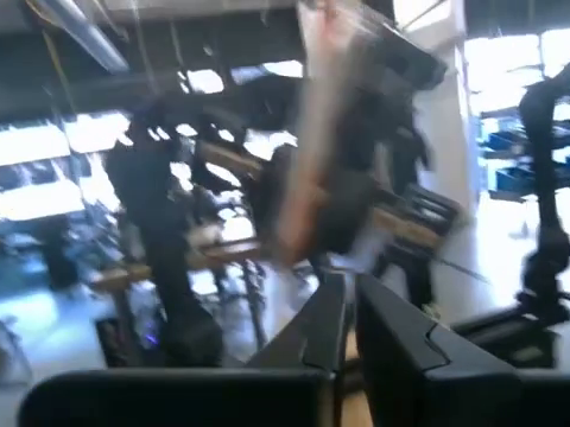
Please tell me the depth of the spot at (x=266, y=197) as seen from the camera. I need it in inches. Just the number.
10.1

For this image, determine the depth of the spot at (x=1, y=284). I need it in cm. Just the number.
400.6

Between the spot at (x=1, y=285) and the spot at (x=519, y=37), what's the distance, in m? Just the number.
6.051

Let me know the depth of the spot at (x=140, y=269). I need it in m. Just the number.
1.846

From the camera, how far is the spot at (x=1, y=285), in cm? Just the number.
400.6

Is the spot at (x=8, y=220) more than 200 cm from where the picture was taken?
Yes.

